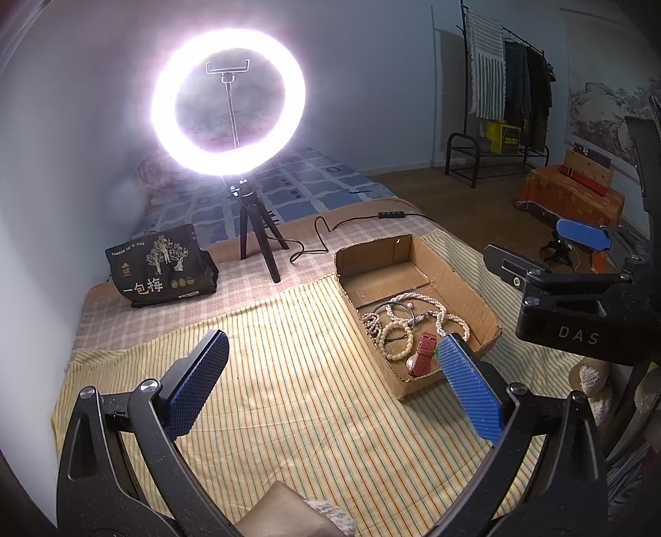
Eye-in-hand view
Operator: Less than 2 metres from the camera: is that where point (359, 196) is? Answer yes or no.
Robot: Yes
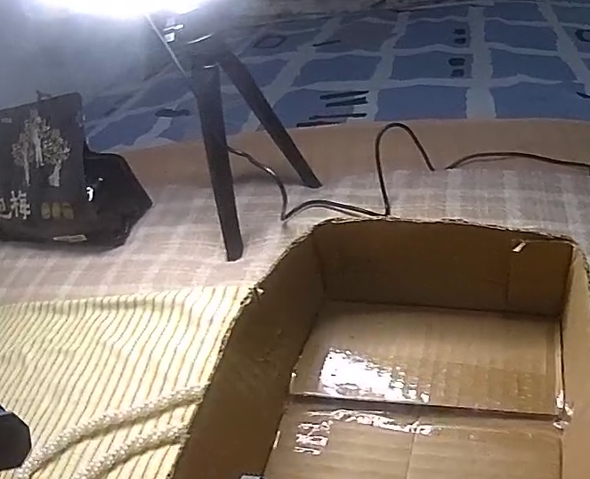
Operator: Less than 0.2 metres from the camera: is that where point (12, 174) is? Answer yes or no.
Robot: No
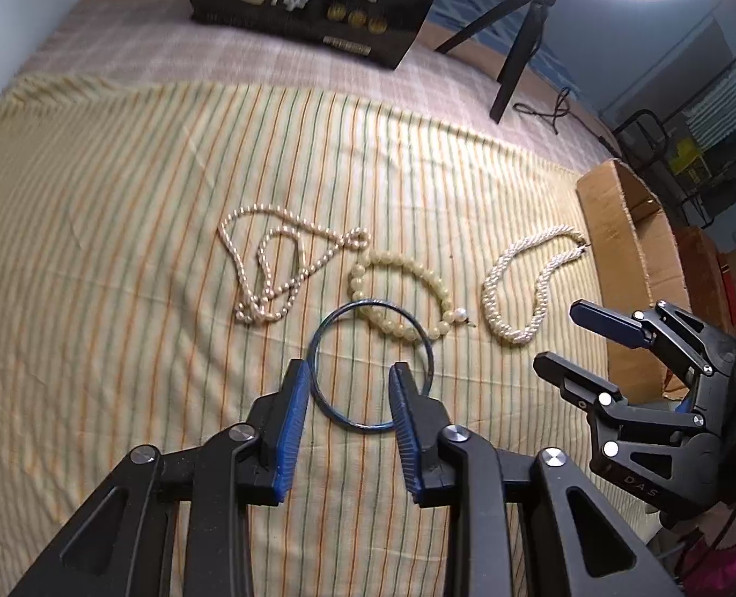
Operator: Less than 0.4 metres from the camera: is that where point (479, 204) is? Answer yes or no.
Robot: Yes
